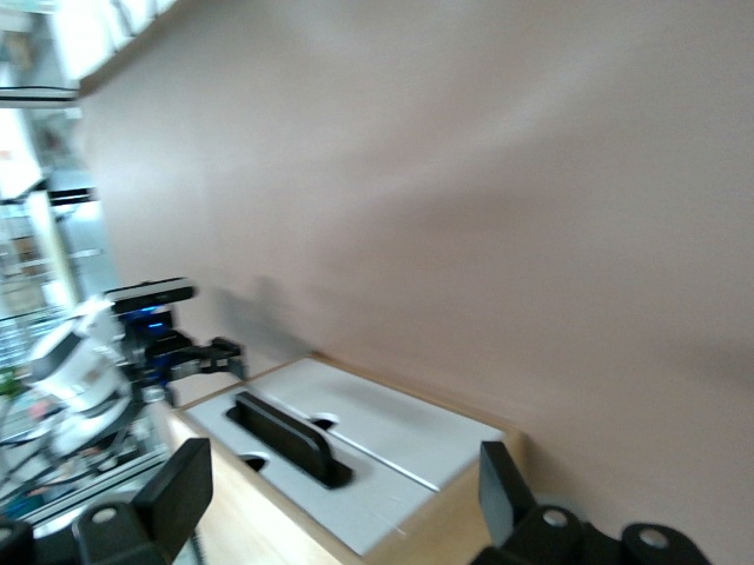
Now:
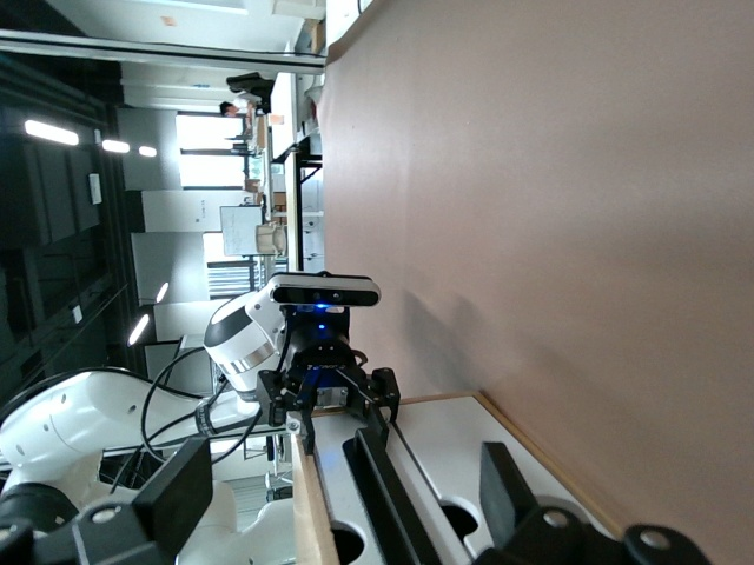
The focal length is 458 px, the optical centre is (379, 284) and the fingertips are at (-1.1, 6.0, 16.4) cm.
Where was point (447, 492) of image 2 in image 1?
[312, 412]
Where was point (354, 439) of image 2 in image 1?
[234, 406]
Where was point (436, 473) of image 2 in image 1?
[300, 405]
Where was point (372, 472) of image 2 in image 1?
[258, 414]
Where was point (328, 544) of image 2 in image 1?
[241, 465]
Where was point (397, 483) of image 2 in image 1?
[278, 410]
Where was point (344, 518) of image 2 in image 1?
[245, 451]
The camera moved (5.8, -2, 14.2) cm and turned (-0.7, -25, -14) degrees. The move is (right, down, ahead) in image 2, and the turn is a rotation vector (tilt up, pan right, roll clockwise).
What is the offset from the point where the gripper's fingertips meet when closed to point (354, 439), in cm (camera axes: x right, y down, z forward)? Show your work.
In image 1: (234, 406)
Lens distortion: small
Without the rotation = (234, 406) rotated by (0.7, 25, 14) degrees = (414, 381)
Parallax in x = 414 - 354 = 60 px
Pixels from centre = 414 - 379 = 35 px
Depth = (focal length × move right - pixels from centre × move ahead) / parallax = (458 × 5.8 - 35 × 14.2) / 60 = (2656.4 - 497) / 60 = 2159.4 / 60 = 36.0 cm
Right of the camera ≈ -2.1 cm
Down from the camera ≈ 12.3 cm
Offset = (right, down, depth) - fingertips = (-2.1, 12.3, 36.0) - (-1.1, 6.0, 16.4) = (-1.0, 6.3, 19.6) cm
Between the fingers? no
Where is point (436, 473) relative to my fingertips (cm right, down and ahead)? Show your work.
In image 1: (300, 405)
Lens distortion: small
Without the rotation = (300, 405) rotated by (0.7, 25, 14) degrees = (474, 402)
Parallax in y = 402 - 473 = -71 px
Pixels from centre = 402 - 284 = 118 px
Depth = (focal length × move down - pixels from centre × move ahead) / parallax = (458 × (-2) - 118 × 14.2) / (-71) = (-916 - 1675.6) / (-71) = -2591.6 / (-71) = 36.5 cm
Right of the camera ≈ 4.6 cm
Down from the camera ≈ 15.3 cm
Offset = (right, down, depth) - fingertips = (4.6, 15.3, 36.5) - (-1.1, 6.0, 16.4) = (5.7, 9.3, 20.1) cm
Between the fingers? no
